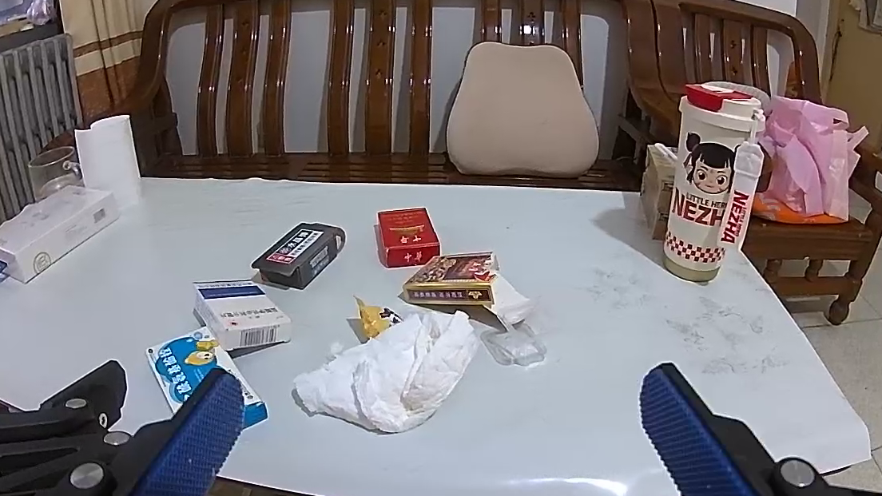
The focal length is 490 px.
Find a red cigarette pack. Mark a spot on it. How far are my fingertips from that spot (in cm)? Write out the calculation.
Where the fingertips would meet: at (449, 369), depth: about 12.9 cm
Red cigarette pack: at (407, 239), depth: about 50.1 cm
Ahead = object depth - fingertip depth = 50.1 - 12.9 = 37.2 cm
Right of the fingertips: about -4.0 cm
Down from the fingertips: about -3.2 cm
Straight-line distance = sqrt(ahead^2 + right^2 + down^2) = sqrt(37.2^2 + (-4.0)^2 + (-3.2)^2) = 37.6 cm
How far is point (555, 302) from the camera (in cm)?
44.2
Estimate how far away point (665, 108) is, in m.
1.163
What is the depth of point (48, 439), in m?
0.089
